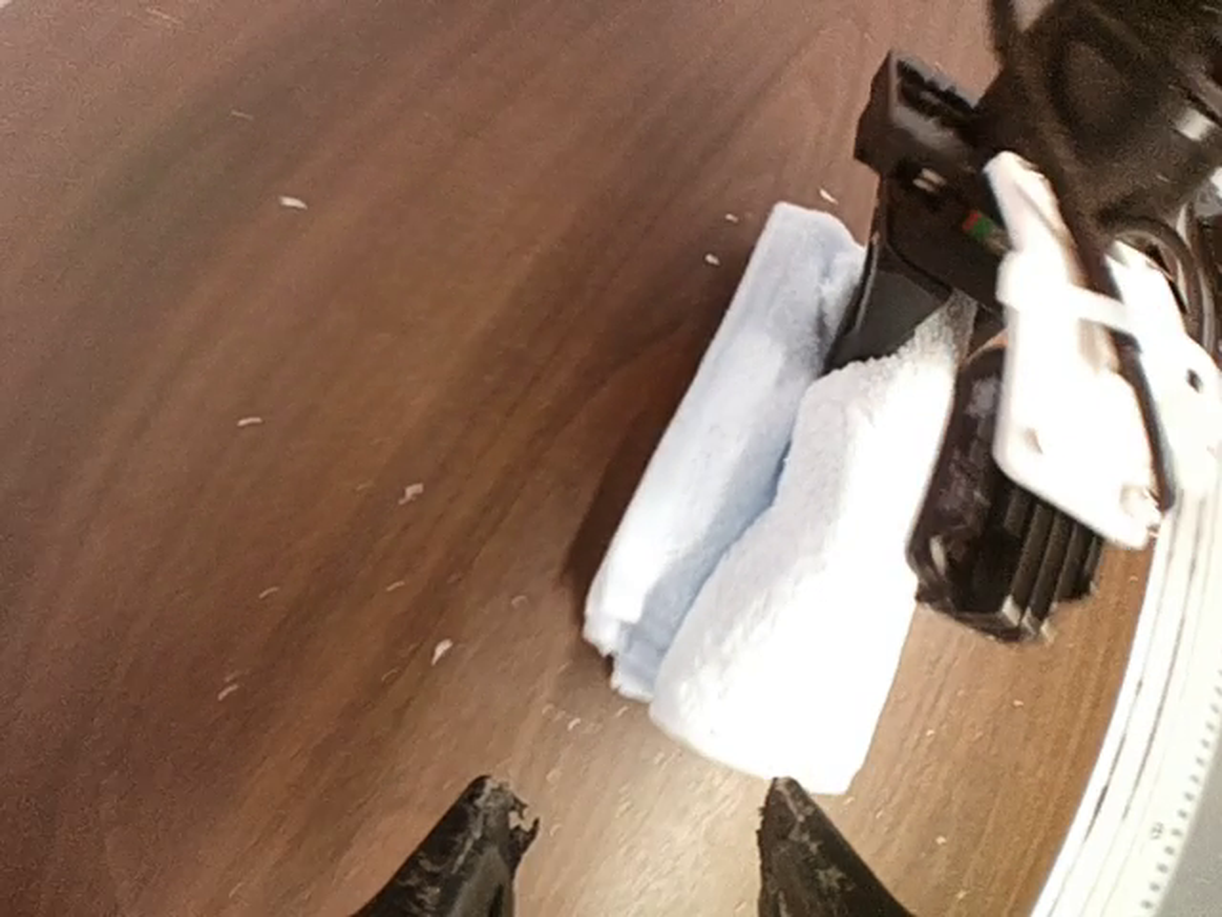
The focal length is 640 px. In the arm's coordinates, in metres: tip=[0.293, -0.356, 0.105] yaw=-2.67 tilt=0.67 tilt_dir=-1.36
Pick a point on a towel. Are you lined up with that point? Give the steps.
Towel: pixel (753, 593)
Going straight down, the gripper lands at: (568, 720)
Gap right in the image: about 0.042 m
Gap up in the image: about 0.038 m
Image right, in the arm's axes = (cos(yaw), sin(yaw)) = (cos(-2.67), sin(-2.67)) = (-0.891, -0.454)
Image up, in the arm's axes = (-sin(yaw), cos(yaw)) = (0.454, -0.891)
Move = gap right * image right + gap up * image up = 0.042 * (-0.891, -0.454) + 0.038 * (0.454, -0.891) = (-0.020, -0.053) m
New position = tip + move = (0.293, -0.356) + (-0.020, -0.053) = (0.273, -0.409) m
Distance to move = sqrt((-0.020)^2 + (-0.053)^2) = 0.057 m
Lined up (within 0.02 m)? 0.057 >= 0.02, so no
